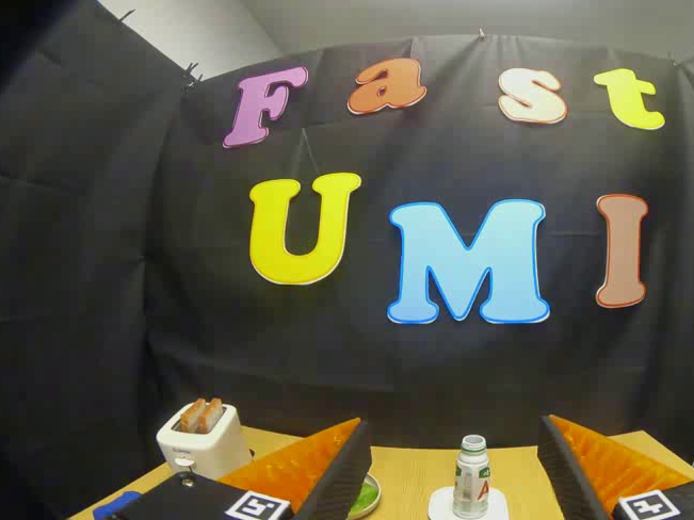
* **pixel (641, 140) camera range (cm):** 59
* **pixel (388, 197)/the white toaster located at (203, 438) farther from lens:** pixel (388, 197)
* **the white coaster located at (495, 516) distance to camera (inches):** 15
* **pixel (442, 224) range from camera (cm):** 72
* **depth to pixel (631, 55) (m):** 0.61
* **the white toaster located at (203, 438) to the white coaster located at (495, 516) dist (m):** 0.52
